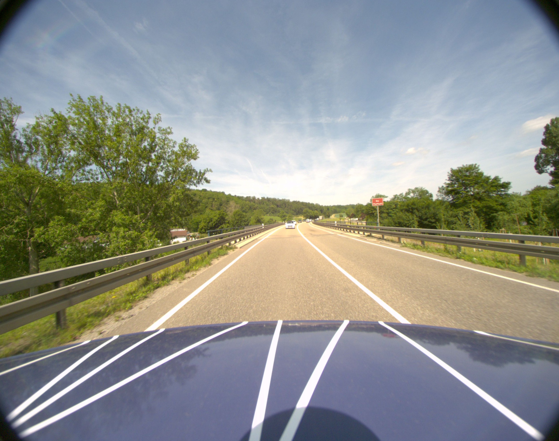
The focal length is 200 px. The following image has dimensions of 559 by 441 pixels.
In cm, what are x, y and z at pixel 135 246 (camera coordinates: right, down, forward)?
(-1513, 254, 2052)

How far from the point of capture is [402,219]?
41.6m

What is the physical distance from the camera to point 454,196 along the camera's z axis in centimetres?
5039

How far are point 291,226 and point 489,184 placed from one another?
1804 inches

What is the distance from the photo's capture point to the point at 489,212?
42294mm

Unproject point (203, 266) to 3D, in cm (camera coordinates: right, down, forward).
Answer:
(-289, 163, 740)

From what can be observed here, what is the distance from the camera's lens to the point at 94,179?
75.3 feet

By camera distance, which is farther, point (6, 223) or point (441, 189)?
point (441, 189)

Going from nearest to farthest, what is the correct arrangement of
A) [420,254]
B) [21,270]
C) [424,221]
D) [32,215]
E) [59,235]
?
[420,254], [59,235], [32,215], [21,270], [424,221]

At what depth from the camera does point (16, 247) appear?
75.3 ft

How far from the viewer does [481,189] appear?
4375 centimetres

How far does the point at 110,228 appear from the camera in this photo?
22221 millimetres

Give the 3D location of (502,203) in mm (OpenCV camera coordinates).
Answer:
(47690, -4180, 42237)

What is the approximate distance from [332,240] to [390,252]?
615 cm

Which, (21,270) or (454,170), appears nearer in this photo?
(21,270)

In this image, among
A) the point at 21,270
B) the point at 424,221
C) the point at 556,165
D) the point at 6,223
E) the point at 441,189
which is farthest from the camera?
the point at 556,165

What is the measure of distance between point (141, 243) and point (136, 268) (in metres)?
19.2

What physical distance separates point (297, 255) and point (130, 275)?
6.34 meters

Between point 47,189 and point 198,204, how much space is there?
16930 mm

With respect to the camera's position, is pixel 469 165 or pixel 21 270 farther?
pixel 469 165

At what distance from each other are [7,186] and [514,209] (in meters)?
75.2

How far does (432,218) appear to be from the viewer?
39.9 m

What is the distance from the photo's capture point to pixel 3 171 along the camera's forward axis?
18536 mm
